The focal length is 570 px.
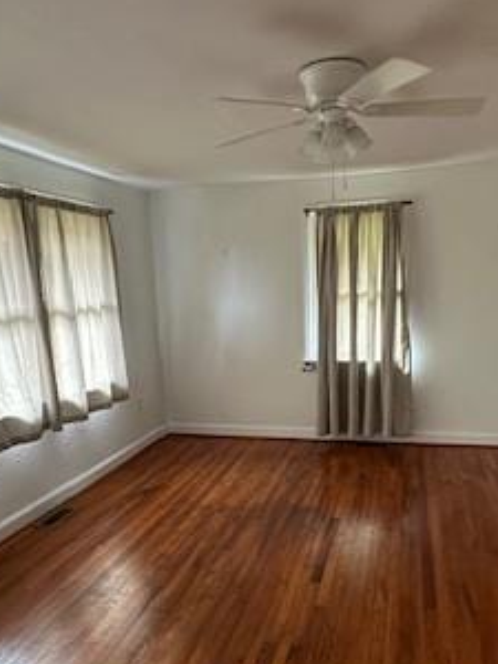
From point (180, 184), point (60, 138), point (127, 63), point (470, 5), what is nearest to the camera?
point (470, 5)

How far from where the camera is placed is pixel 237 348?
544 cm

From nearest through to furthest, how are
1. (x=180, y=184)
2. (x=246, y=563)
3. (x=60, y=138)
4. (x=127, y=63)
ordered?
(x=127, y=63) < (x=246, y=563) < (x=60, y=138) < (x=180, y=184)

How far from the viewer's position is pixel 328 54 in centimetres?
232

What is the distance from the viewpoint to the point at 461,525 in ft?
10.8

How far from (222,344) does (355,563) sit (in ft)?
9.59

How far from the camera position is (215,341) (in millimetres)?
5481

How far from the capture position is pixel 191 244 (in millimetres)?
5454

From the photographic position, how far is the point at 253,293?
5354 mm

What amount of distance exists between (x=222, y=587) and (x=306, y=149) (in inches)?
83.8

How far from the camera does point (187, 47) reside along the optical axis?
7.29 ft

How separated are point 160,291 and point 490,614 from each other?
4.04 meters

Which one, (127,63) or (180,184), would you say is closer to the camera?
(127,63)

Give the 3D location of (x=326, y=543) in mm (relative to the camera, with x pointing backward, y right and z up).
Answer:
(-3129, 446, -1239)

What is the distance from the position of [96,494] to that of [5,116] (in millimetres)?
2488

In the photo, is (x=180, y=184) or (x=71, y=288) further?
(x=180, y=184)

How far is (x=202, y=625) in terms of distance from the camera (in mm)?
2371

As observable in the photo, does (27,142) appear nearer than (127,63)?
No

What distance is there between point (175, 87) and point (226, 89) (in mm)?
223

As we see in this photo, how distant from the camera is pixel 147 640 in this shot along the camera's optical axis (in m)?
2.27

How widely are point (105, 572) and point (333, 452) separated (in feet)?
8.11

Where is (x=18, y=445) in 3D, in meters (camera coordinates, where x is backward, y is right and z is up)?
(-3.47, -1.43, -0.74)

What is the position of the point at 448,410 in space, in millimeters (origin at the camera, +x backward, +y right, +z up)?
(-4927, 1745, -732)
